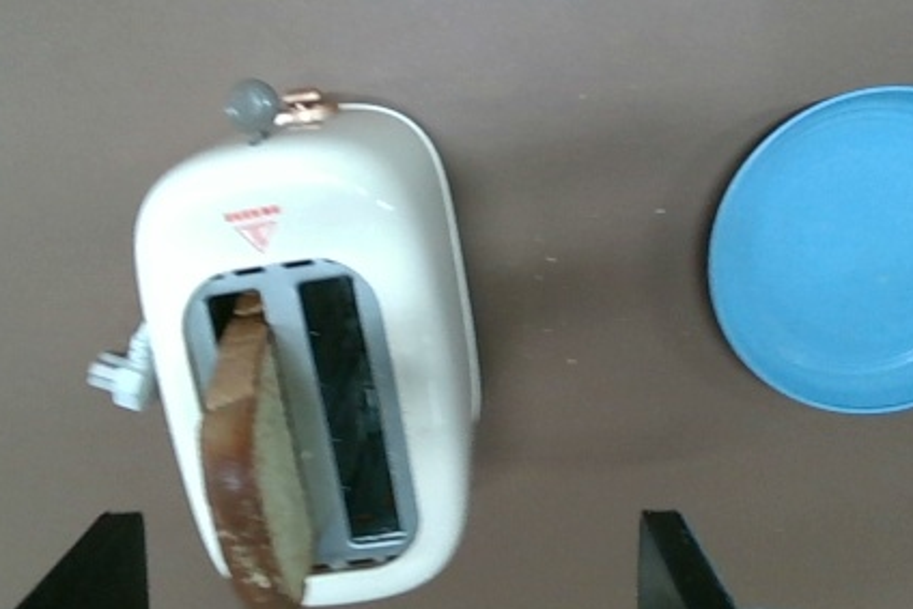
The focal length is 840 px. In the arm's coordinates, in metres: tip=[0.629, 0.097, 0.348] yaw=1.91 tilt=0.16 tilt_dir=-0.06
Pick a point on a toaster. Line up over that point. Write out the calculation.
Toaster: pixel (410, 229)
Going straight down, the gripper lands at: (467, 178)
Offset right in the picture ≈ -0.019 m
Offset up in the picture ≈ 0.009 m, after correcting for the viewing angle (in raw pixels, the point is below the landing spot)
Picture right, in the arm's axes = (cos(yaw), sin(yaw)) = (cos(1.91), sin(1.91)) = (-0.333, 0.943)
Picture up, in the arm's axes = (-sin(yaw), cos(yaw)) = (-0.943, -0.333)
Move = offset right * picture right + offset up * picture up = -0.019 * (-0.333, 0.943) + 0.009 * (-0.943, -0.333) = (-0.002, -0.021) m
New position = tip + move = (0.629, 0.097) + (-0.002, -0.021) = (0.627, 0.076) m
Length of the move = sqrt((-0.002)^2 + (-0.021)^2) = 0.021 m
Lined up before the move (within 0.02 m)? 0.021 >= 0.02, so no
